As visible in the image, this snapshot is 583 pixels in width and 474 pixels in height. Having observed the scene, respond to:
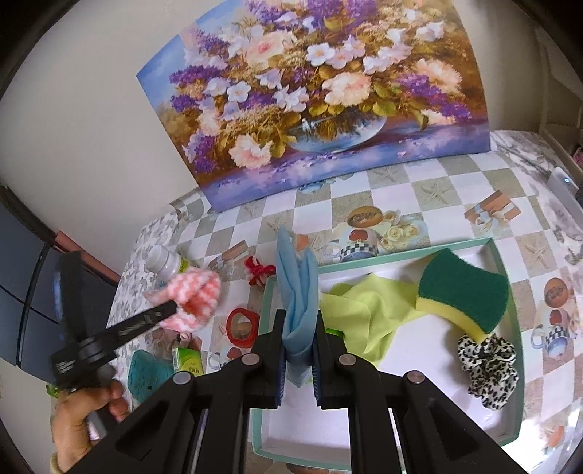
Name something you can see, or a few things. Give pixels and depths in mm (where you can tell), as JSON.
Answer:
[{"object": "red ribbon", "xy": [257, 274], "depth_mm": 319}, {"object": "black-and-white spotted scrunchie", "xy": [488, 368]}, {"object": "flower painting", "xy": [321, 95], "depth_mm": 279}, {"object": "green-and-yellow sponge", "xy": [463, 291], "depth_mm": 165}, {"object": "lime green cloth", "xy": [368, 310], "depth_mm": 216}, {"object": "light blue cloth", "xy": [296, 287], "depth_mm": 112}]

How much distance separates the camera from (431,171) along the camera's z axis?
292 millimetres

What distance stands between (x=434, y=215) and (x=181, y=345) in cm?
44.2

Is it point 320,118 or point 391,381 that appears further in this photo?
point 320,118

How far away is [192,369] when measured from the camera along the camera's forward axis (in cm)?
28.1

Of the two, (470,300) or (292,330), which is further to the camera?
(470,300)

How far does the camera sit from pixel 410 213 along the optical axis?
0.278 metres

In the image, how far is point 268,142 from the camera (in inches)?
13.87

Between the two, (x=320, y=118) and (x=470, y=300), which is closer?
(x=470, y=300)

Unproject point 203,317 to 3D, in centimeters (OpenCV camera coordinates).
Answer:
(-11.6, 7.5, 25.8)

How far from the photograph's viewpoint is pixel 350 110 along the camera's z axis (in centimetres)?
28.7

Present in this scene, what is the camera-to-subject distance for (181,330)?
0.244 m

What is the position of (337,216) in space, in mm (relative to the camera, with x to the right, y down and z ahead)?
(64, -61, 332)

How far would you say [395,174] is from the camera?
0.322m

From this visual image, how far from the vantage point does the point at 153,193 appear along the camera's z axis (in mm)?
599

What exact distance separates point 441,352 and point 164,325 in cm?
32.3

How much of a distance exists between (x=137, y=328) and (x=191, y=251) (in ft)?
1.122

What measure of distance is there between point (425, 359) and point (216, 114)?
0.476m
